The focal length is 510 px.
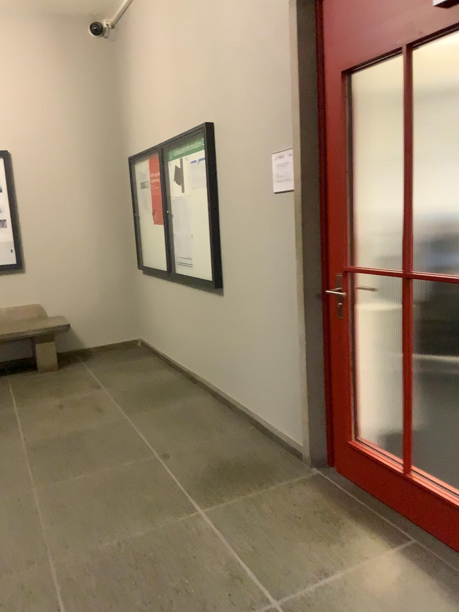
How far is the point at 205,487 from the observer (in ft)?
8.66

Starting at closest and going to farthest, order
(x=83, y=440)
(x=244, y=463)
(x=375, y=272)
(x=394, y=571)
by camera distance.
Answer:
(x=394, y=571)
(x=375, y=272)
(x=244, y=463)
(x=83, y=440)

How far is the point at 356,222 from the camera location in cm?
248

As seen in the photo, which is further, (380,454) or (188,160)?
(188,160)

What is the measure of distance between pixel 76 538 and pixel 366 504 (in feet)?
4.41

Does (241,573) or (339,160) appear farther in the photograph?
(339,160)

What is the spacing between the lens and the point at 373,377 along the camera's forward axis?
309 centimetres

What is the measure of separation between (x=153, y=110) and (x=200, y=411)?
268cm

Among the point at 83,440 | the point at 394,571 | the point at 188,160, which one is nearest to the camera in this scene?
the point at 394,571

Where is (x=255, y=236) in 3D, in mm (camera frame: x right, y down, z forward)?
(167, -382, 3100)

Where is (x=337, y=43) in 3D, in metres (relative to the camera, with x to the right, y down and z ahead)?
(0.49, -1.16, 2.31)

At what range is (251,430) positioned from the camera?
330 centimetres

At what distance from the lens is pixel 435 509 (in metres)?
2.09

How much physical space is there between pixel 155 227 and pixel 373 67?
9.68 feet

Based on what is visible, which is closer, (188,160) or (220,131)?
(220,131)

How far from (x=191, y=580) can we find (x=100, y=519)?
641 mm

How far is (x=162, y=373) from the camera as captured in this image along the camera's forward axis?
15.2 feet

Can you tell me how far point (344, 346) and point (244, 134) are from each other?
1.45m

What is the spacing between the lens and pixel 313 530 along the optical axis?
7.36 ft

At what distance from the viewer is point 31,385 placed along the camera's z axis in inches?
175

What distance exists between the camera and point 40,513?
249cm

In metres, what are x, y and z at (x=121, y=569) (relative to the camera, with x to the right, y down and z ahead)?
(-0.43, 1.10, 2.07)

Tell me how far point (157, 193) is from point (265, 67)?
2087 mm
